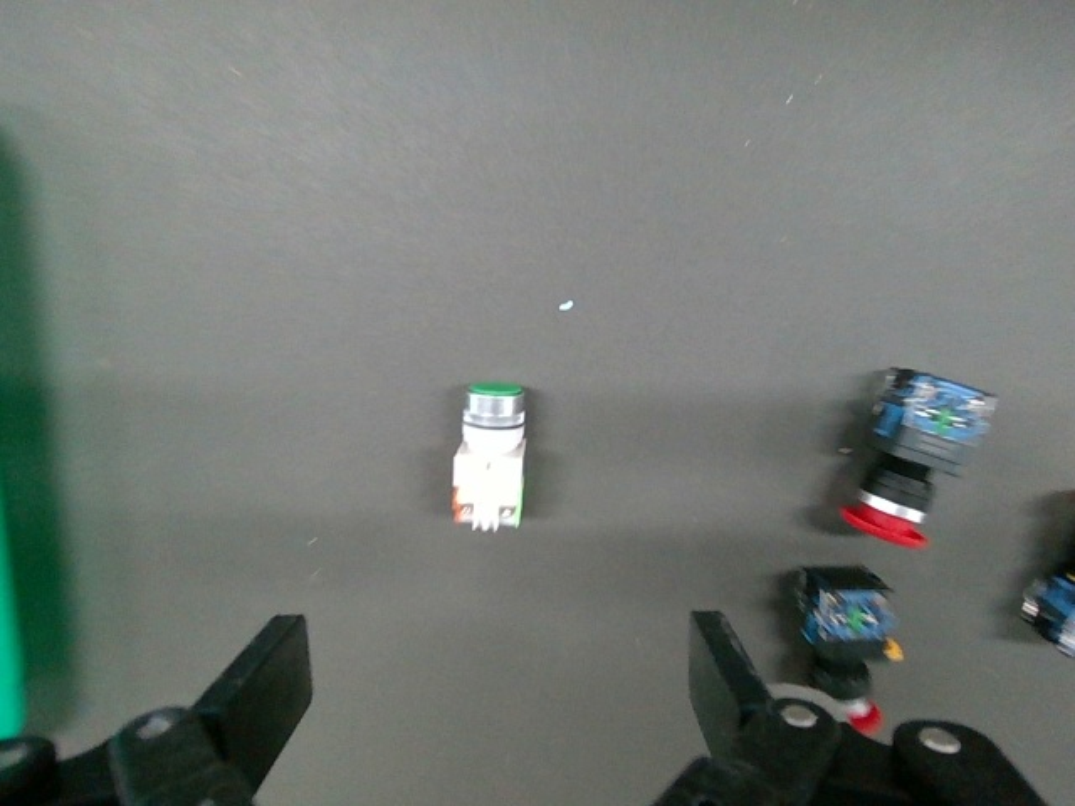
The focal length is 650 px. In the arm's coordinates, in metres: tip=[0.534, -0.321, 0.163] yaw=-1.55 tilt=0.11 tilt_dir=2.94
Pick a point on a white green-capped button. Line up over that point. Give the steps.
White green-capped button: pixel (491, 457)
Going straight down, the gripper lands at: (526, 492)
Offset right in the image ≈ -0.015 m
Offset up in the image ≈ 0.017 m
Image right, in the arm's axes = (cos(yaw), sin(yaw)) = (cos(-1.55), sin(-1.55)) = (0.021, -1.000)
Image up, in the arm's axes = (-sin(yaw), cos(yaw)) = (1.000, 0.021)
Move = offset right × image right + offset up × image up = -0.015 × (0.021, -1.000) + 0.017 × (1.000, 0.021) = (0.017, 0.015) m
Goal = tip + move = (0.534, -0.321) + (0.017, 0.015) = (0.551, -0.306) m
Length of the move = √(0.017² + 0.015²) = 0.023 m
Lined up before moving (within 0.02 m)? 0.023 ≥ 0.02, so no
